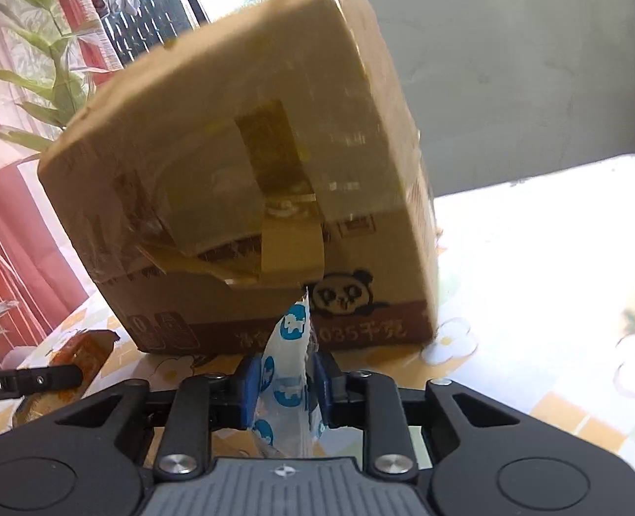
- Need depth of the blue-and-white packet @ (288,377) from the camera. In centimeters, please. Roughly is fine. Number only.
= 13
- Depth reading at the cardboard box @ (239,180)? In centimeters, please. Roughly is fine. Number only.
= 20
- How far would I have to move to get from the blue-and-white packet @ (288,377) to the orange snack bar @ (84,349) in a straight line? In centimeters, please. Roughly is fine. Number only.
= 20
- Which would the camera see as farther away: point (281,205) or point (89,11)?
= point (89,11)
- From where this photo was taken, how far away is the orange snack bar @ (84,349)? In centimeters, please. Roughly is fine. Number only.
= 24
- For the log: distance between the cardboard box @ (239,180) and point (119,27)? In centimeters, please. Roughly is fine. Number only.
= 197
- what depth is point (119,27) at
In centimeters, please. Roughly is fine. Number only.
= 145
- Q: distance between point (201,227) and point (366,201)? In centimeters, please. Roughly is fine. Number only.
= 10
